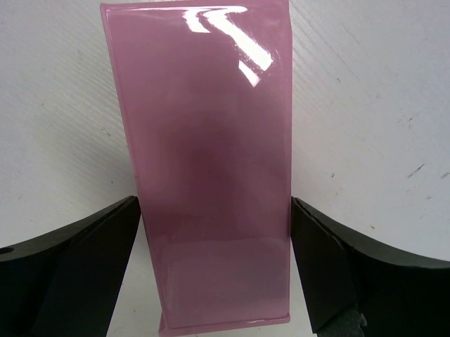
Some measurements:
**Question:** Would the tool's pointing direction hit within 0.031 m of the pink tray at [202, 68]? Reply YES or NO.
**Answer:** NO

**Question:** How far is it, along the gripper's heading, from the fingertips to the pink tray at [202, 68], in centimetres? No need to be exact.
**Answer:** 2

